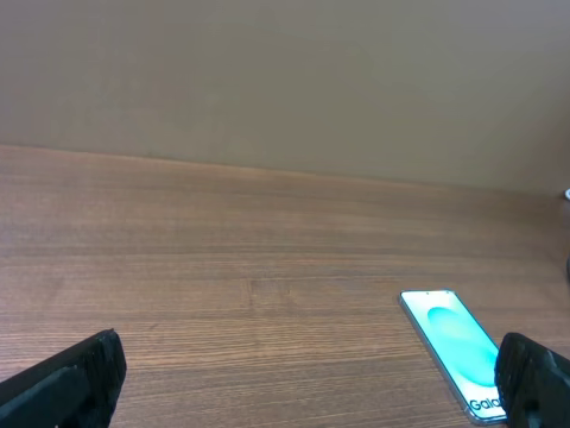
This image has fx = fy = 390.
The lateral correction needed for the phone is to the right.
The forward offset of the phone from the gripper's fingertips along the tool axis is 19.7 cm.
